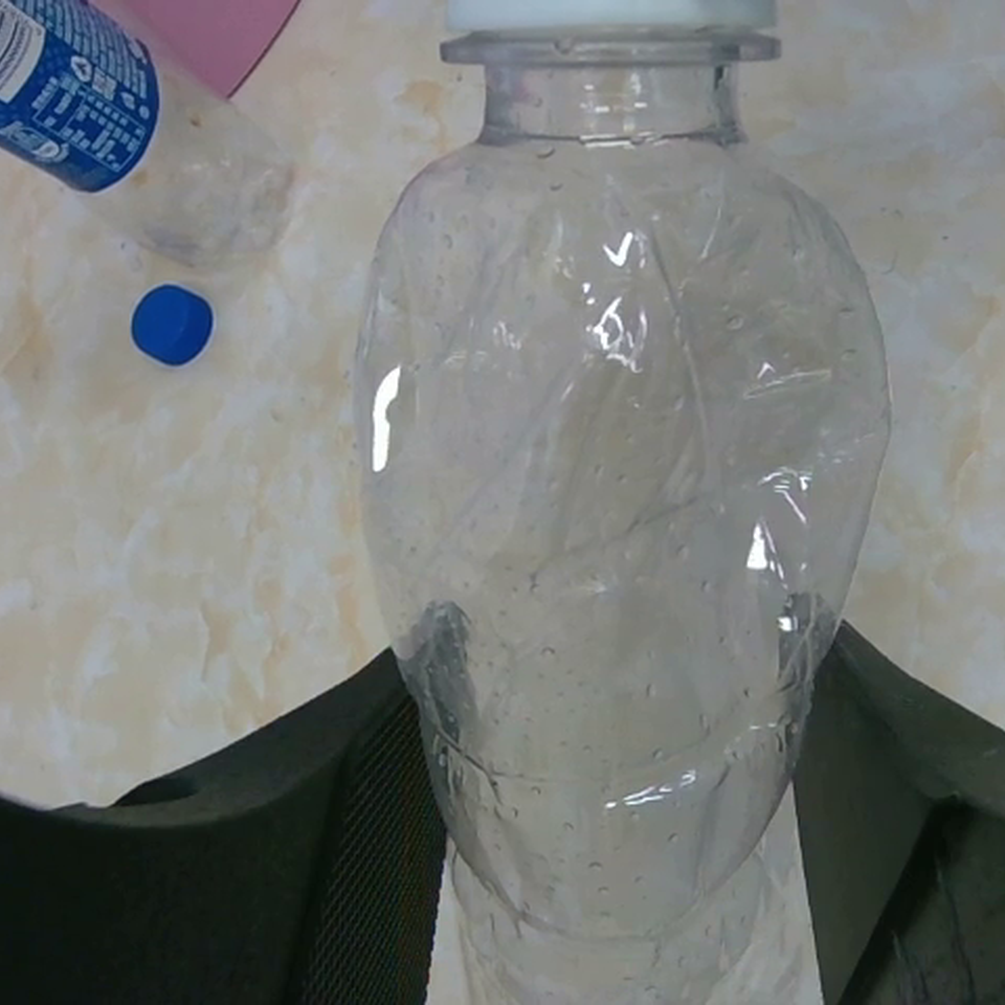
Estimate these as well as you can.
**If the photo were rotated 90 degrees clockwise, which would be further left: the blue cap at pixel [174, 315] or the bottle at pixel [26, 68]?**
The blue cap.

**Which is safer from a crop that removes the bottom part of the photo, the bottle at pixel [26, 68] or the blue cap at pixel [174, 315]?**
The bottle.

